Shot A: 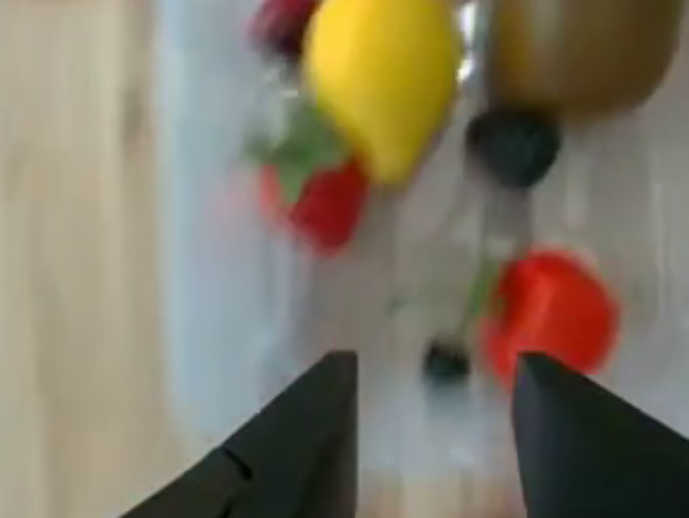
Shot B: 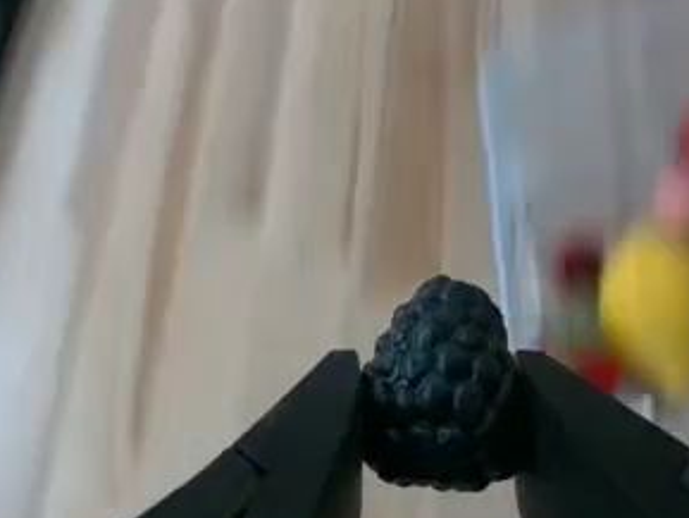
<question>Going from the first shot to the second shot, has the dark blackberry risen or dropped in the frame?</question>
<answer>dropped</answer>
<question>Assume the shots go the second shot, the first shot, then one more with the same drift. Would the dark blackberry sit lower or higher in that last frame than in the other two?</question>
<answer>higher</answer>
